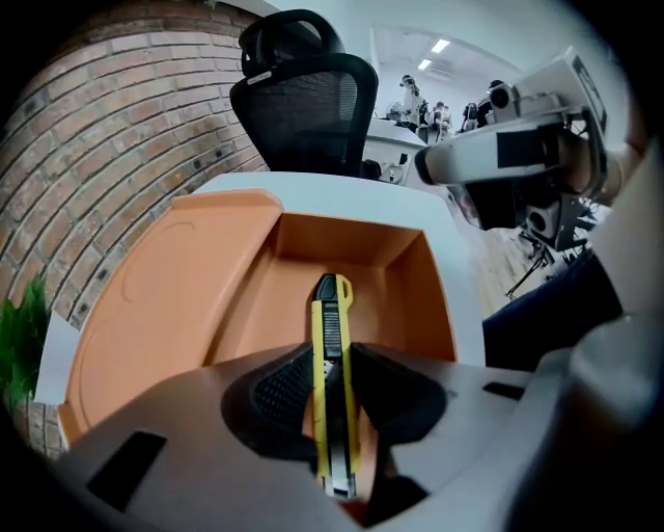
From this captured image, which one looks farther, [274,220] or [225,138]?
[225,138]

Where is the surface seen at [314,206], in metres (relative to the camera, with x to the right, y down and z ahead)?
(-0.030, -0.097, 0.242)

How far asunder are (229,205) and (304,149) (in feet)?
1.54

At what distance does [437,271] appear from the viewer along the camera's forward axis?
9.4 centimetres

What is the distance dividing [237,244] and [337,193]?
0.728ft

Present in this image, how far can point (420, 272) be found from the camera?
11.3 centimetres

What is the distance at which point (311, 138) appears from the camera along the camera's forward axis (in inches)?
15.71

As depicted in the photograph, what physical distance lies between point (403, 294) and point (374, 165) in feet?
2.43

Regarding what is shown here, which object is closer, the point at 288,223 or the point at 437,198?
the point at 288,223

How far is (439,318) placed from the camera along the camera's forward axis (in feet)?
0.28

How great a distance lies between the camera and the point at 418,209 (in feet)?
0.80

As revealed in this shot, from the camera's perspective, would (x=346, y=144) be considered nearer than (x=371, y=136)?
Yes

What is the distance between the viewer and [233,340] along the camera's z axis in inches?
3.96

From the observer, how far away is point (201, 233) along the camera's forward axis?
97 millimetres

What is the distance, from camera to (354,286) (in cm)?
14.7

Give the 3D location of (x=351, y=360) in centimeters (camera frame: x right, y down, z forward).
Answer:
(1.2, 6.4, 9.7)

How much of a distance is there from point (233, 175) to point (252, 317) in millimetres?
442
